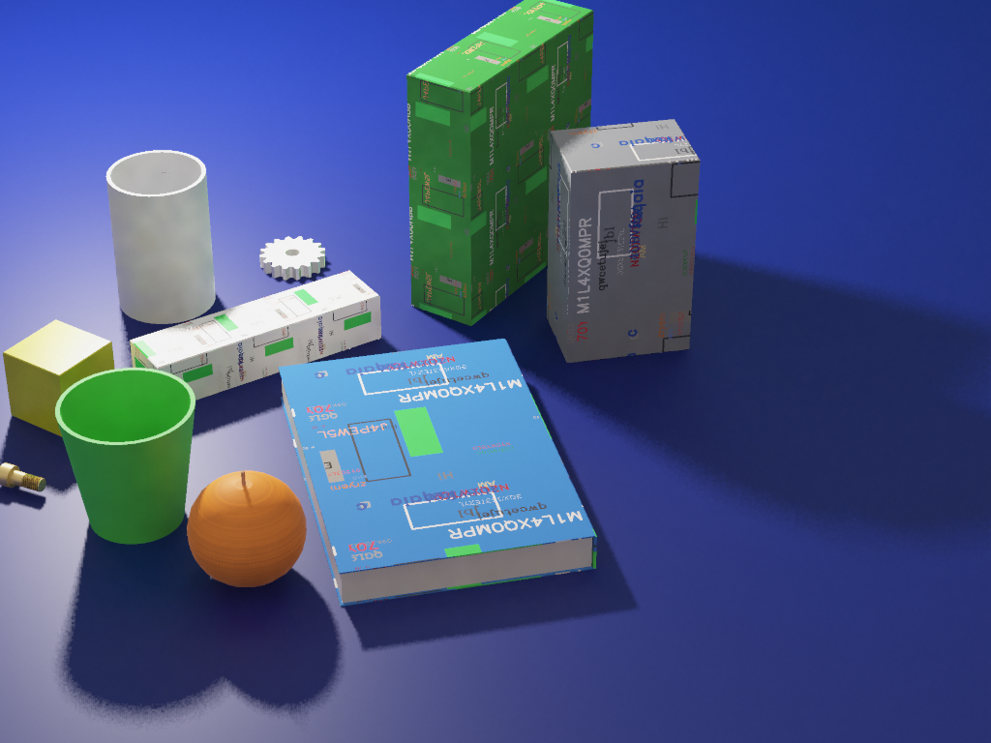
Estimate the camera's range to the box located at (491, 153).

1.64 metres

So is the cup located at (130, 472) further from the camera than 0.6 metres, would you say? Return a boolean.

True

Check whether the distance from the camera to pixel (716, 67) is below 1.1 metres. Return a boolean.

False

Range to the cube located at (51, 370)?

1.54 metres

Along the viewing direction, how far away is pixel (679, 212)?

1.60 metres

